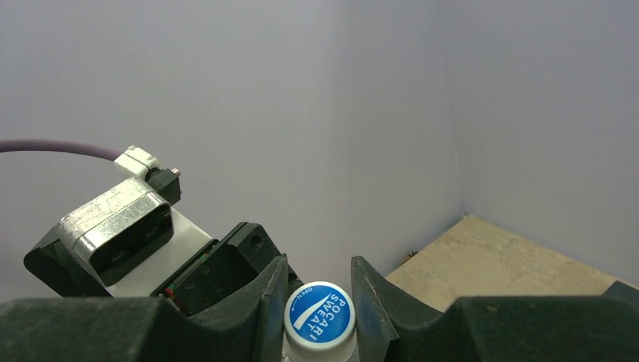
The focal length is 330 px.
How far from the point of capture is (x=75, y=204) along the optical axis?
0.51m

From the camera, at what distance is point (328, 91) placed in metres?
0.66

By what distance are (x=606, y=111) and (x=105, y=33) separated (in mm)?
802

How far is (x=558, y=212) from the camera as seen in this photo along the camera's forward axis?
0.70m

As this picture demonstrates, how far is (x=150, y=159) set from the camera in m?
0.18

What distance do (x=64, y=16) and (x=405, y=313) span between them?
594 mm

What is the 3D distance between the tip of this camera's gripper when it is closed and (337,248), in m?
0.64

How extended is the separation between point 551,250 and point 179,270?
82.6cm

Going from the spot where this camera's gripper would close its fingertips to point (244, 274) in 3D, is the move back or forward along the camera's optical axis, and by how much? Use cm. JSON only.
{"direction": "forward", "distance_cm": 6.0}

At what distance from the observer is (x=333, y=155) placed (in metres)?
0.70

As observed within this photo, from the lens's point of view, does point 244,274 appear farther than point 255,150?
No

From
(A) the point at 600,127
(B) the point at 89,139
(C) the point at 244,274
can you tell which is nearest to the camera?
(C) the point at 244,274

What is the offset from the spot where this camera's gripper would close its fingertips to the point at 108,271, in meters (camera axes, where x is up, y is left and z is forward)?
(-0.006, 0.102, 0.009)

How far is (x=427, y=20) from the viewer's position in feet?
2.35

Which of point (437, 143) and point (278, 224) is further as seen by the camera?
point (437, 143)

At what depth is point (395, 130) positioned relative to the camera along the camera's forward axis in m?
0.76

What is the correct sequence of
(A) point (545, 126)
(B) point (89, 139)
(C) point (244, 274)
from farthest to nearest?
(A) point (545, 126)
(B) point (89, 139)
(C) point (244, 274)

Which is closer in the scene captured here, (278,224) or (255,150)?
(255,150)

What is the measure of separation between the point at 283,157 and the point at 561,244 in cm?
64.3

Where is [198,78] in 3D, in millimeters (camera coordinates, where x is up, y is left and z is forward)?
(176, 211, 543)

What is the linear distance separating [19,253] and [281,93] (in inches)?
19.35

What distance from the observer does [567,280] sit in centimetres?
67.3

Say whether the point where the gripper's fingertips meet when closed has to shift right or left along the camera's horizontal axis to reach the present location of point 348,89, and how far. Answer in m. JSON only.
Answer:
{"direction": "right", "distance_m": 0.050}

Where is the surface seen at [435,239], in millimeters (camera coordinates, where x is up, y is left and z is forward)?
(-155, -310, 920)

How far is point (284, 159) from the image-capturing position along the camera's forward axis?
65.1 cm

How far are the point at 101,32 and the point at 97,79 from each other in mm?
67

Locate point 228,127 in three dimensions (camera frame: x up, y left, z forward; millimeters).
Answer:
(101, 173, 586)
